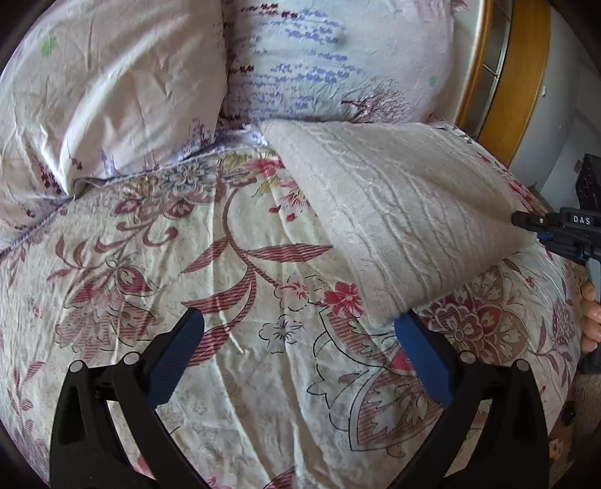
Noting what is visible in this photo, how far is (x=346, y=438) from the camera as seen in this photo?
8.3 centimetres

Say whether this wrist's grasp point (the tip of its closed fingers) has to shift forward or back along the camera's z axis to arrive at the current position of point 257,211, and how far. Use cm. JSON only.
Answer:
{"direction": "forward", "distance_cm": 5.3}

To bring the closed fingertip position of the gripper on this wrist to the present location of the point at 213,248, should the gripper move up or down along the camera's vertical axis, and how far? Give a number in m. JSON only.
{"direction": "up", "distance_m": 0.033}

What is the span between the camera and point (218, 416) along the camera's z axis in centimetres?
8.6

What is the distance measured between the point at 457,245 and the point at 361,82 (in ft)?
0.830

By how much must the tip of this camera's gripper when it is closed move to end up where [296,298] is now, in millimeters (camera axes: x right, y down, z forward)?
(-2, -4, 5)

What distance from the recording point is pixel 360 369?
0.109 m

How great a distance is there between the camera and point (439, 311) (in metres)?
0.136

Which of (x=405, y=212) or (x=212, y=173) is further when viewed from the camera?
(x=212, y=173)

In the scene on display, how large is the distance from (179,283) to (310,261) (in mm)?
89

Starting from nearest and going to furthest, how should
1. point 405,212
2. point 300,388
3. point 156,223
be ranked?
point 300,388 < point 405,212 < point 156,223

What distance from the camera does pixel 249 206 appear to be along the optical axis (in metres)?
0.187

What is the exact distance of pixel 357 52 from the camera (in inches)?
8.20

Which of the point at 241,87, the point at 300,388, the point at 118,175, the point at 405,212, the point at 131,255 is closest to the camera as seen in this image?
the point at 300,388

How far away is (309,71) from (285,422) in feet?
1.076

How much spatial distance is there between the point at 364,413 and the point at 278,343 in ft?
0.202

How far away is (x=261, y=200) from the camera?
19.4 cm

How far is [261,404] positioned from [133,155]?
24.8 centimetres

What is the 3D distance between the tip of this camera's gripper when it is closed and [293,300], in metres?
0.006

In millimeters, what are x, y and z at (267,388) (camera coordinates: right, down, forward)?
(-16, 72, 100)

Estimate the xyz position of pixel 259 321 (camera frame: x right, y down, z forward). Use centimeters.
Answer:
(-2.2, 4.3, 12.4)

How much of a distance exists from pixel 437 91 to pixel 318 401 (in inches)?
17.95

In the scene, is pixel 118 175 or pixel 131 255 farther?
pixel 118 175

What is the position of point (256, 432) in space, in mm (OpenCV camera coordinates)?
(-21, 90, 83)

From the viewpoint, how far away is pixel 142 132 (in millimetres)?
170

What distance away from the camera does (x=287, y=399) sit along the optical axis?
9.7cm

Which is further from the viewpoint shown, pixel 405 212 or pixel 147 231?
pixel 147 231
